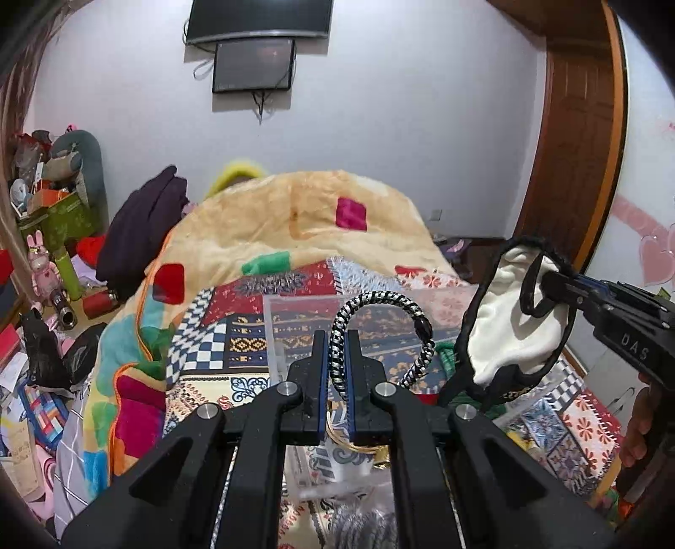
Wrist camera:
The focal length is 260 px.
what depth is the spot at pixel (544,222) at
1.533 metres
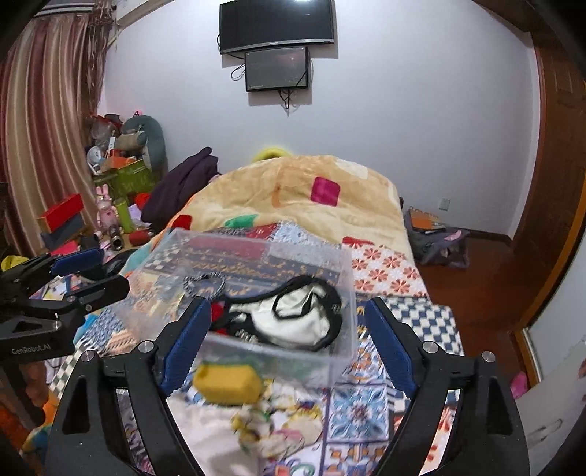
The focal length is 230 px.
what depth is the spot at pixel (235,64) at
1.118 metres
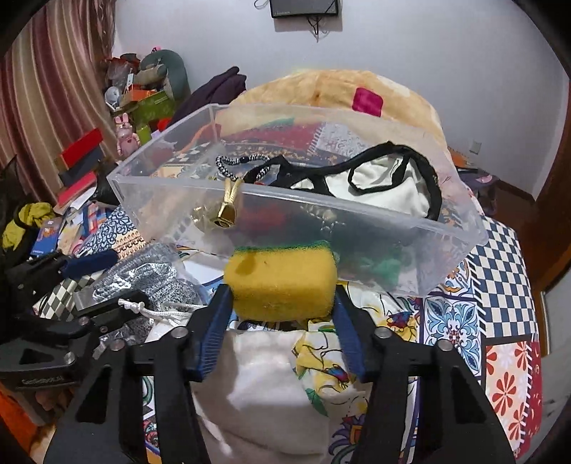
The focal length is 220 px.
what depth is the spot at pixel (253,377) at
0.091 metres
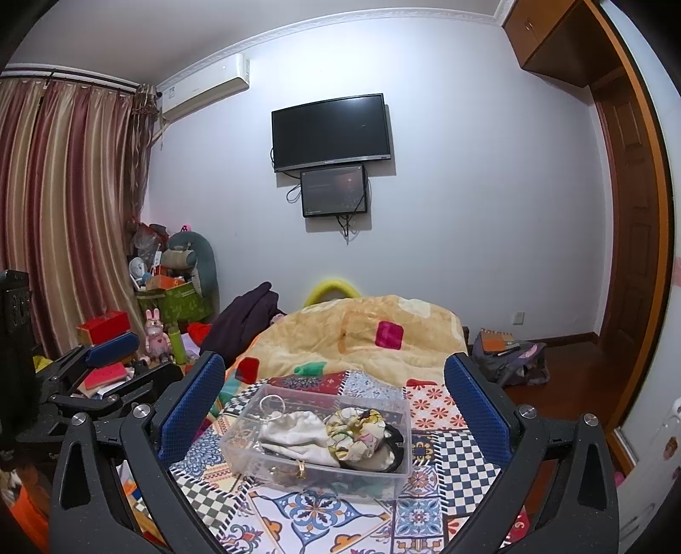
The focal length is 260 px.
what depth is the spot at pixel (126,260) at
1.570 metres
